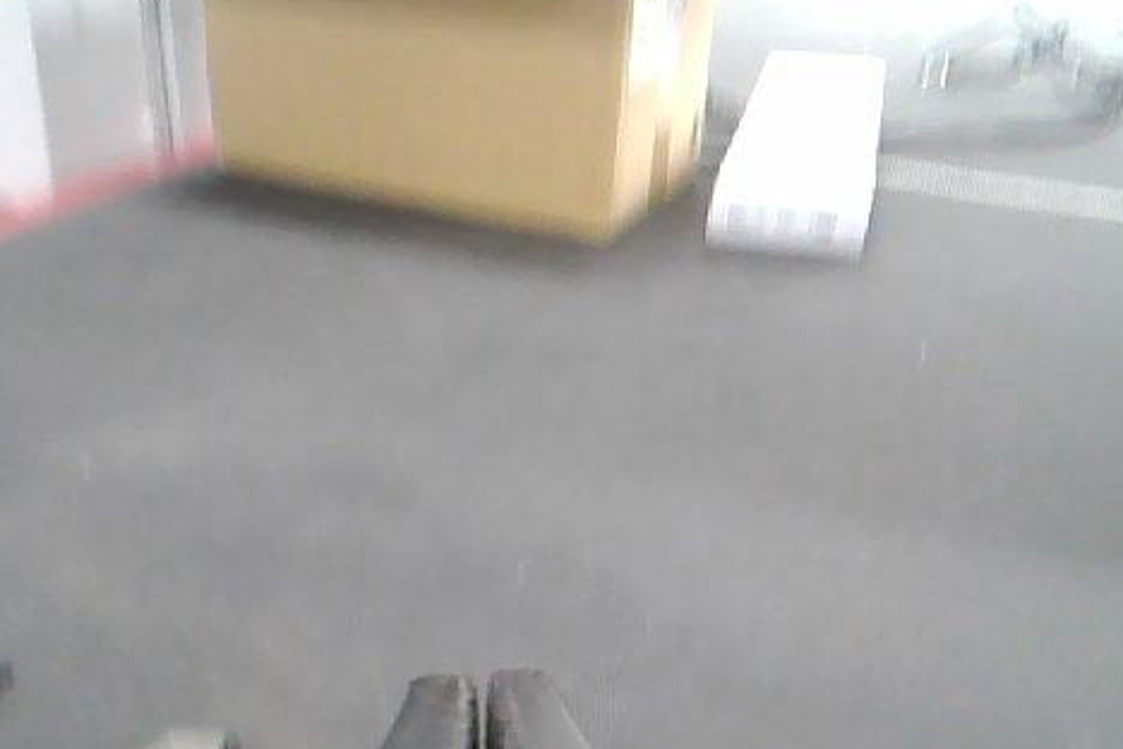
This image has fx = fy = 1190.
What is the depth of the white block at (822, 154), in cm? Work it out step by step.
Actual size ~ 14.2 cm
Edges: (729, 145), (877, 160)
Size in the image = sqrt((877 - 729)**2 + (160 - 145)**2) = 149 px
Depth = focal length * actual size / size in the image = 1190 * 14.2 / 149 = 113.4 cm
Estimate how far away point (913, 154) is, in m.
1.374
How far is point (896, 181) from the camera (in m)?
1.276
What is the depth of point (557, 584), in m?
0.619
